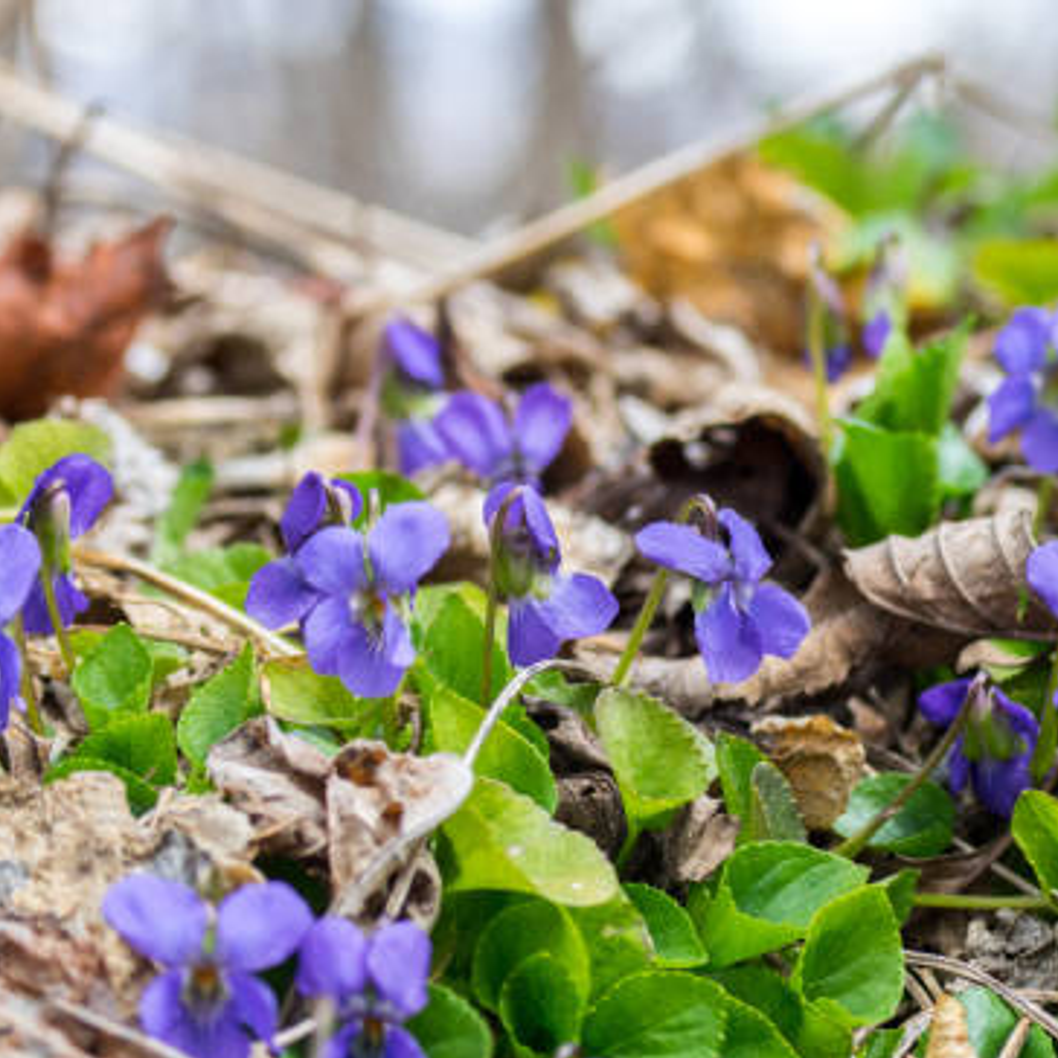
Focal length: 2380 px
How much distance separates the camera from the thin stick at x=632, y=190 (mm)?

333 millimetres

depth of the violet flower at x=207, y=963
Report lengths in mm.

183 millimetres

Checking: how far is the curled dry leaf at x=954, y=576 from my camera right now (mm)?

236 millimetres

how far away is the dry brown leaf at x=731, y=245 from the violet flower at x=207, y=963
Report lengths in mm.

246 millimetres

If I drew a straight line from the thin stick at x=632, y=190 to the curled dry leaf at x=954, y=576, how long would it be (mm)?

118 millimetres

